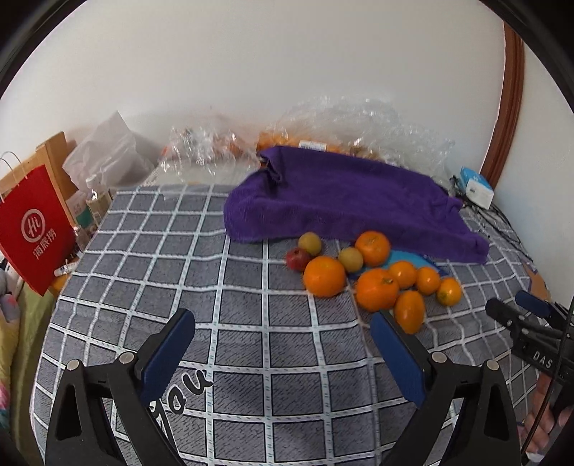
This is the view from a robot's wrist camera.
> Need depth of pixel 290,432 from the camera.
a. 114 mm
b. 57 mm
a
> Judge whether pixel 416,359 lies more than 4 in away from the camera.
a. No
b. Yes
a
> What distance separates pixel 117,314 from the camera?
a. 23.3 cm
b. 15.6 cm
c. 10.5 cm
b
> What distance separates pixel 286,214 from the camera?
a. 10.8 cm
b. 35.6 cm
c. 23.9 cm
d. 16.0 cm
c
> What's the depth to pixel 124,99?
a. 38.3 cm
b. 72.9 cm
a
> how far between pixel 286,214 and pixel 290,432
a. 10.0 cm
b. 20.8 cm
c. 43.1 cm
b
